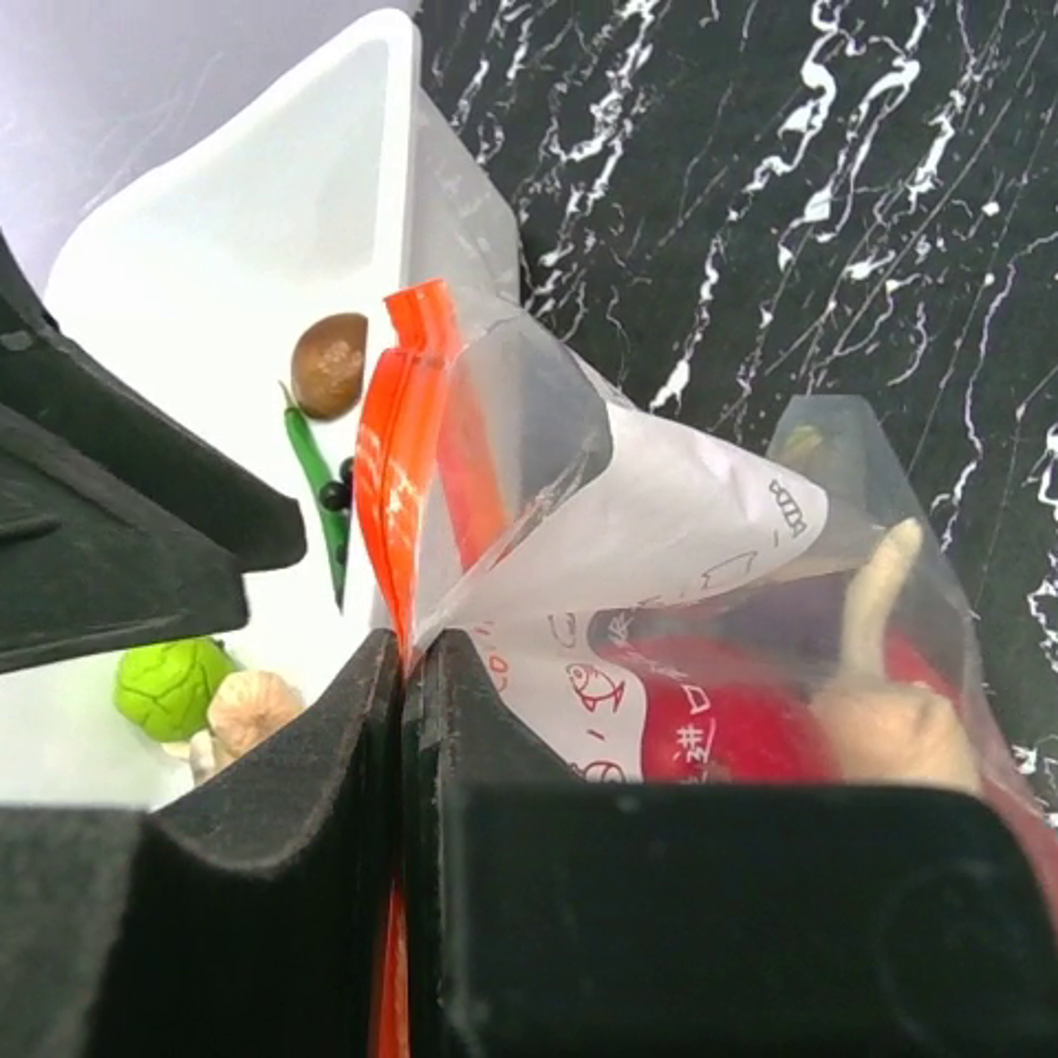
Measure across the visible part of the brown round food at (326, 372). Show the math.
Physical span ≈ 6.7 cm
Opposite edges: (323, 420), (331, 317)
Span in the image = √((331 − 323)² + (420 − 317)²) = 103 px
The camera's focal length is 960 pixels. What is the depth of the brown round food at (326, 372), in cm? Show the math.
Distance = focal length × physical span / span in the image = 960 × 6.7 / 103 = 62.4 cm
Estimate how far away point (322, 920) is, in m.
0.067
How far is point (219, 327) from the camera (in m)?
0.696
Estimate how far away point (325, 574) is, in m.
0.574
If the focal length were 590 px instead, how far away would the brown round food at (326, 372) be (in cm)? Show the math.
Distance = focal length × physical span / span in the image = 590 × 6.7 / 103 = 38.4 cm
